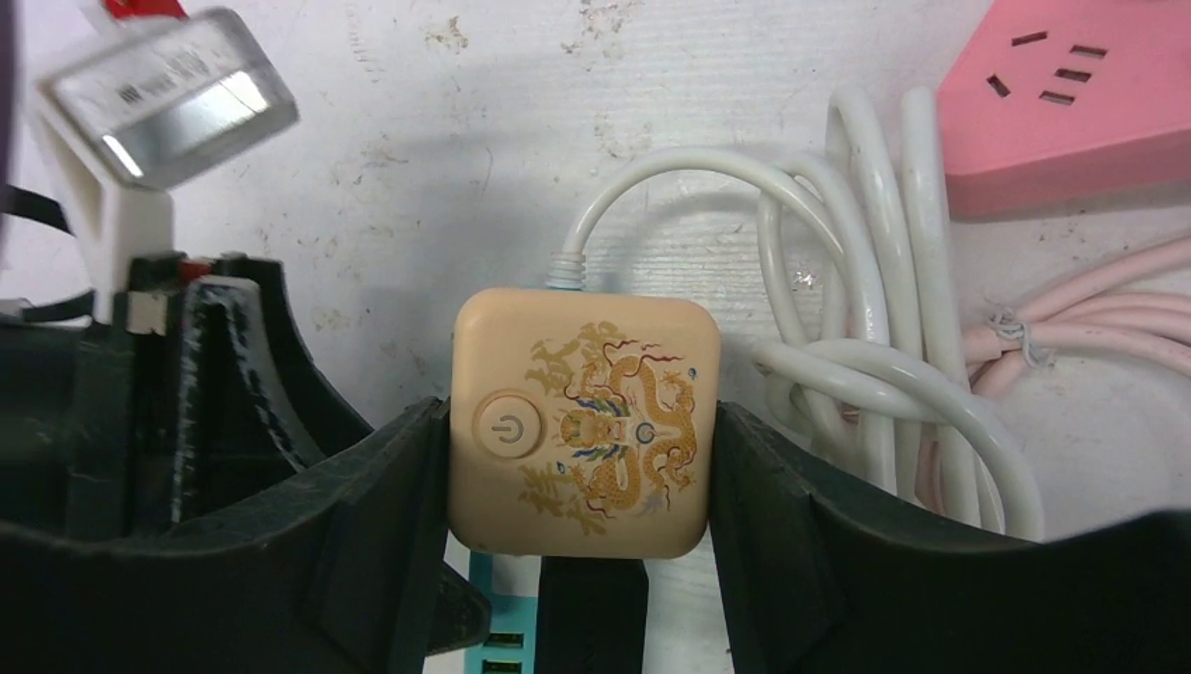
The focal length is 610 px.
Operator: Which one's nearer, the pink socket block or the beige plug?
Robot: beige plug
Operator: Does the beige plug surpass 4 centimeters in width? Return a boolean.
Robot: true
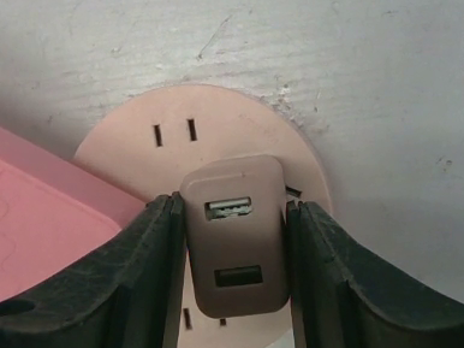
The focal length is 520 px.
Operator: Which one's nearer, the plug or the round socket?
Robot: plug
Operator: Does the plug surpass 1 centimeter in width? Return a boolean.
Robot: true
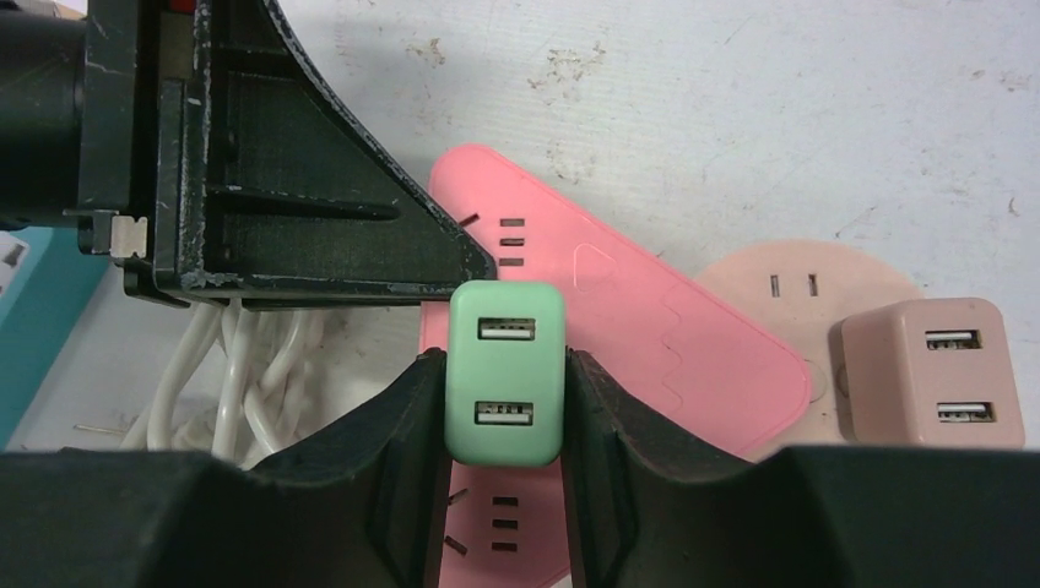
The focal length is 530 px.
Operator: Which one's nearer, the beige plug @ (926, 374) or the green plug @ (505, 371)?
Robot: green plug
Operator: Does the green plug @ (505, 371) surpass 5 centimeters in width? Return a boolean.
Robot: false
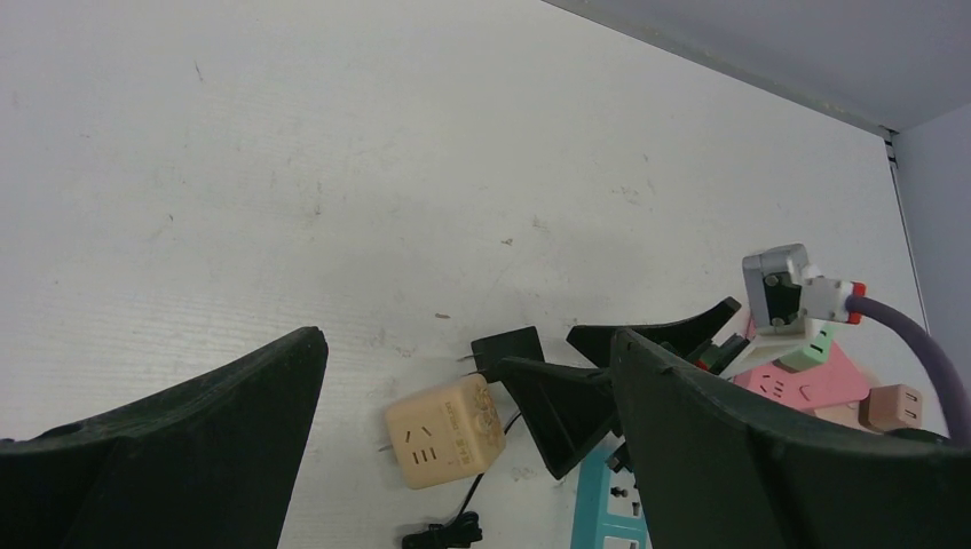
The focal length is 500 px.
Operator: Does the socket surpass 4 centimeters in width? Return a boolean.
Robot: true
